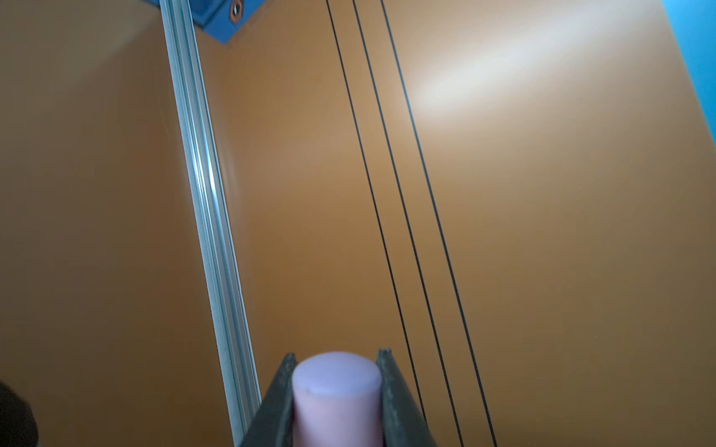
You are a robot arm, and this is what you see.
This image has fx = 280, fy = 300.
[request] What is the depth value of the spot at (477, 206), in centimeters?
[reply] About 30 cm.
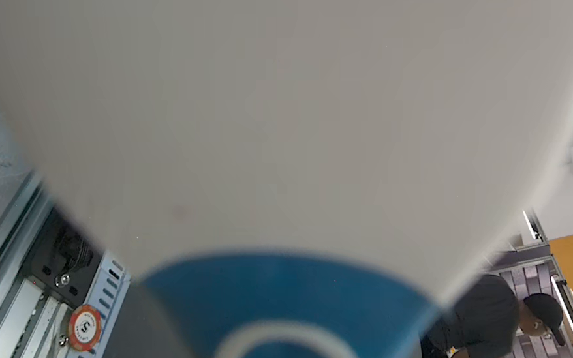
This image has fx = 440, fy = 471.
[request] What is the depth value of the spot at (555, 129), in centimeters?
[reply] About 5 cm.
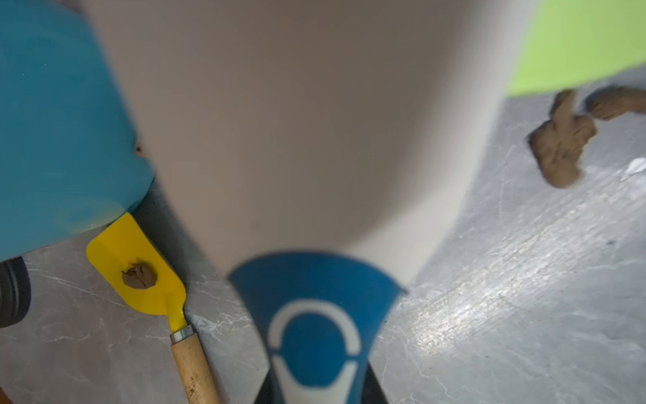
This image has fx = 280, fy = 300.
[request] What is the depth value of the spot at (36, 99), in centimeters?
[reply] About 13 cm.
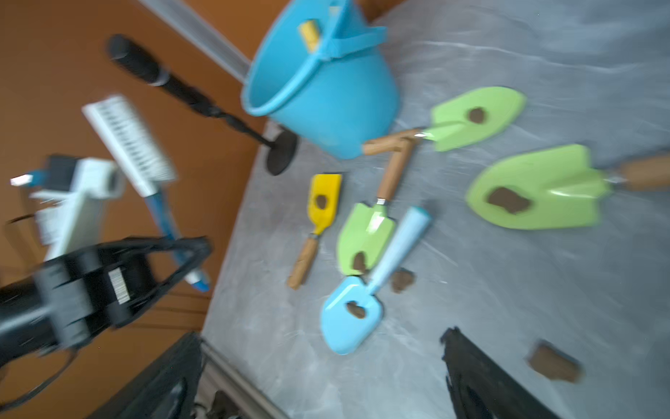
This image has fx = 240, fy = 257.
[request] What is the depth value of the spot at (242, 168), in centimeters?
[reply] About 73 cm.
